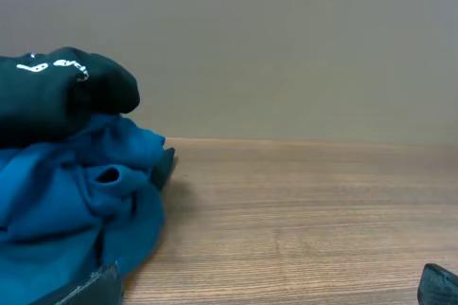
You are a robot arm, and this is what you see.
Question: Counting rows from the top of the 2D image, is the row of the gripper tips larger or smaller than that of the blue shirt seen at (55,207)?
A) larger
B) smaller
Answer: A

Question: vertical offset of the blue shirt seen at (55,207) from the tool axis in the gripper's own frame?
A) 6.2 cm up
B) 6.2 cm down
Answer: B

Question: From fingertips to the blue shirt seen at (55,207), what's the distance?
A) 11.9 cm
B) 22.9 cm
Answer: B

